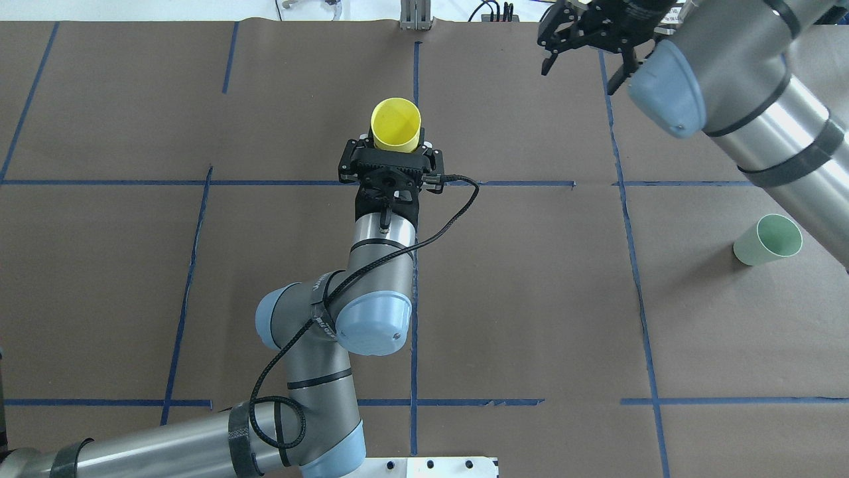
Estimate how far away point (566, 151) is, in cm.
92.8
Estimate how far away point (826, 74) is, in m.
0.995
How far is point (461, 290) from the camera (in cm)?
82.4
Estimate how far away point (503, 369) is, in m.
0.777
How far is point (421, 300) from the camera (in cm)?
81.7
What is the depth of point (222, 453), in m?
0.487
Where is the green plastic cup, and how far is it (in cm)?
(775, 236), 82.1 cm
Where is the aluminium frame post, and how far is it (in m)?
(415, 14), 0.990 m
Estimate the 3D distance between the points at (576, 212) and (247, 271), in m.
0.618
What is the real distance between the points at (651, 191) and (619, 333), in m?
0.291
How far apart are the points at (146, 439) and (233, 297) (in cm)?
34.8
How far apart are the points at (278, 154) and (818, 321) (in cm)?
103.7
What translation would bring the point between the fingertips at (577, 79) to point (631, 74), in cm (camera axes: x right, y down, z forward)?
5.4, 0.7, -3.7
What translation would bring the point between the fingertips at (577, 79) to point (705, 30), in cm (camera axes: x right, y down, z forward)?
2.2, 4.4, -24.1
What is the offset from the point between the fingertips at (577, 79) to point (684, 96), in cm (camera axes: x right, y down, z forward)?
1.1, 9.3, -23.0
